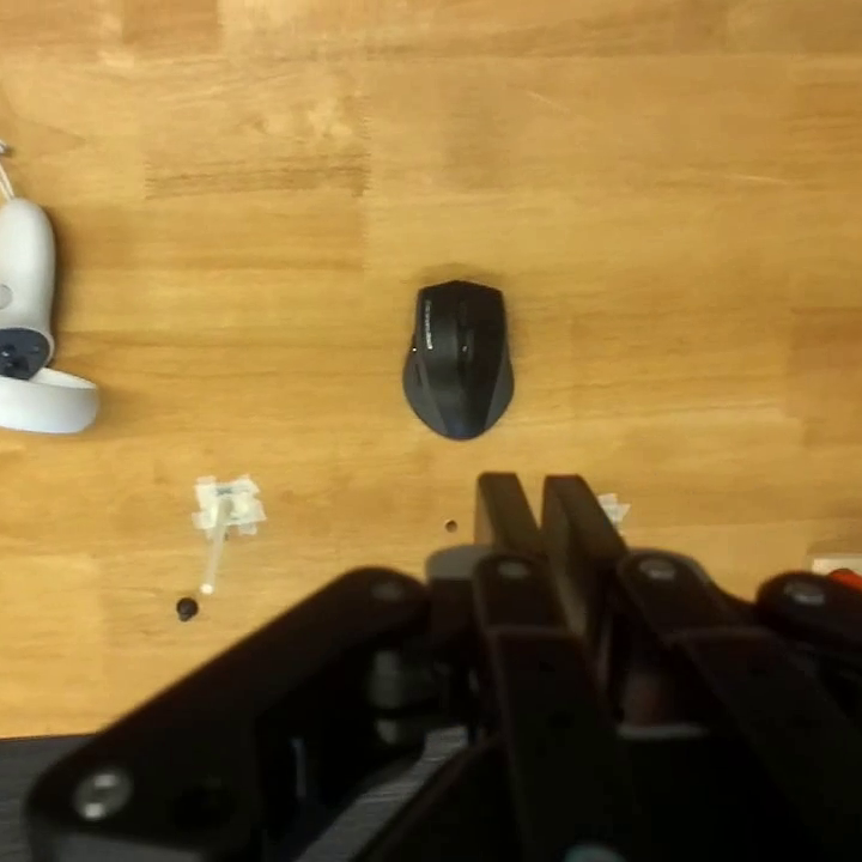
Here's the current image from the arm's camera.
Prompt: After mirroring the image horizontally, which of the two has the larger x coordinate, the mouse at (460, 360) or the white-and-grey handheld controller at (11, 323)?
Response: The white-and-grey handheld controller.

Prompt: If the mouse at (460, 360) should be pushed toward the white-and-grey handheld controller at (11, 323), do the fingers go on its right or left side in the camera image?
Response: Right.

